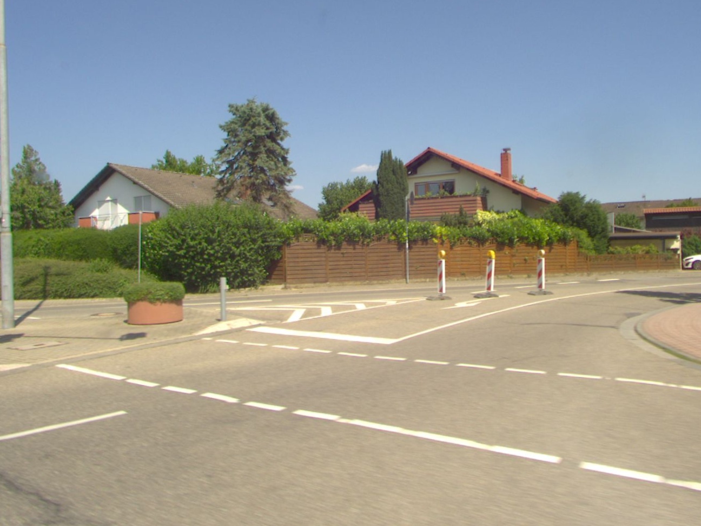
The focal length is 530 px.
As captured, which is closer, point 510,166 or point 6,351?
point 6,351

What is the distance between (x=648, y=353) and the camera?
27.4ft

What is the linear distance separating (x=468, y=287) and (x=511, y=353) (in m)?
14.5

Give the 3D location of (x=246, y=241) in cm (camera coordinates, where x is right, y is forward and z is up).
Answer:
(-400, 2069, 82)

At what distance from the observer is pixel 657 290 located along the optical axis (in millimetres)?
20315

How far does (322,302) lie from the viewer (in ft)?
54.1

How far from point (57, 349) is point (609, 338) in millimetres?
9634

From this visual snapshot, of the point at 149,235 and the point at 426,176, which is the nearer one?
the point at 149,235

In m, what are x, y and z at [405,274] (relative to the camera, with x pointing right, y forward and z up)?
(2.49, 23.73, -0.51)

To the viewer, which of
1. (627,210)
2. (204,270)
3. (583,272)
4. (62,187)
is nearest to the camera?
(204,270)

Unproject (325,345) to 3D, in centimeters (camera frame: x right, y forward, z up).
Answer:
(-43, 926, -138)

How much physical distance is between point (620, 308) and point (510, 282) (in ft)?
30.5

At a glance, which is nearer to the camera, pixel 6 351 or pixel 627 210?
pixel 6 351

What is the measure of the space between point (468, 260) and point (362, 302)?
9993 mm

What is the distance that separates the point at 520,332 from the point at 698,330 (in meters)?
3.41

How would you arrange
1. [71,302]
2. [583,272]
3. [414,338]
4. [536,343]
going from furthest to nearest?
1. [583,272]
2. [71,302]
3. [414,338]
4. [536,343]

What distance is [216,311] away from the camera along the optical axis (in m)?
14.4

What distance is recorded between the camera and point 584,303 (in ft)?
52.8

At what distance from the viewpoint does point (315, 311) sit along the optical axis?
14271 millimetres

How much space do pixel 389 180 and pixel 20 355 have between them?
64.8 ft

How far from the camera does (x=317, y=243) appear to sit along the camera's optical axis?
877 inches

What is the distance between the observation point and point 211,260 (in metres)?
20.4

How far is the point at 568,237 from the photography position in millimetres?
27029
